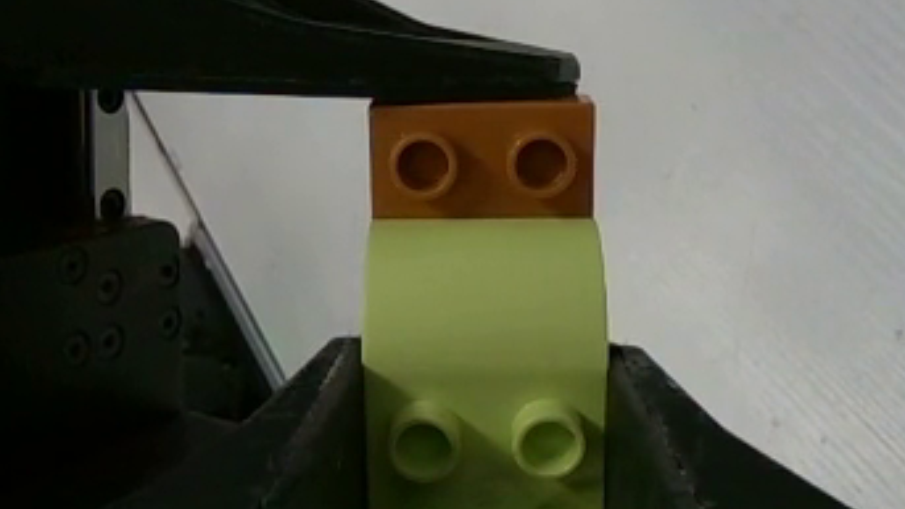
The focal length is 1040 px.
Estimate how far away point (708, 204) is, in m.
0.362
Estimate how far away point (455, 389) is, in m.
0.135
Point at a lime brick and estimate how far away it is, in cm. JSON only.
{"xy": [481, 325], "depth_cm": 13.4}
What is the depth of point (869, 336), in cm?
31.7
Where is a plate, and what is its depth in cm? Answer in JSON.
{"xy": [481, 156], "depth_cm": 14.3}
